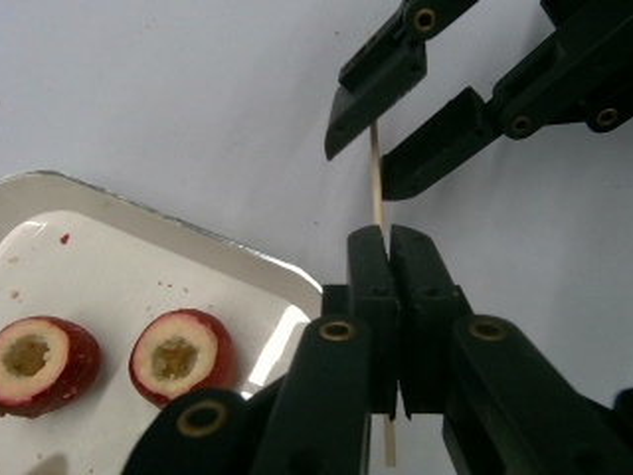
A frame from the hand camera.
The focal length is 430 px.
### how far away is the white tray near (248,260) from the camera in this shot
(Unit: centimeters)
About 14.9 centimetres.

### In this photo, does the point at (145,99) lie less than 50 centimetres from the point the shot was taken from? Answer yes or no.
Yes.

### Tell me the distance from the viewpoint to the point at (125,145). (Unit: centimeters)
About 19.2 centimetres.

